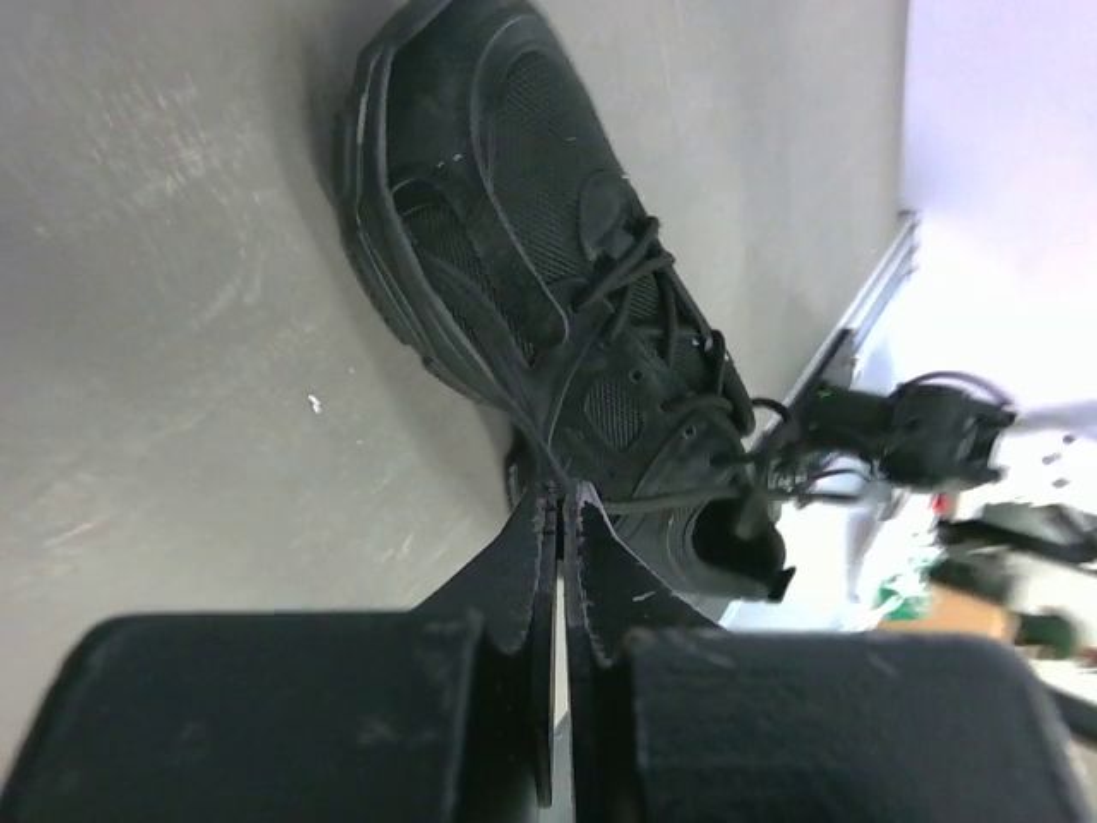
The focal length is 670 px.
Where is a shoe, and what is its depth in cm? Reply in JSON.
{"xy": [504, 247], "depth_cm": 20.1}
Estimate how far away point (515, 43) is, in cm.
18.4
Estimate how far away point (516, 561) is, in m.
0.097
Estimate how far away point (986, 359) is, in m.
0.826
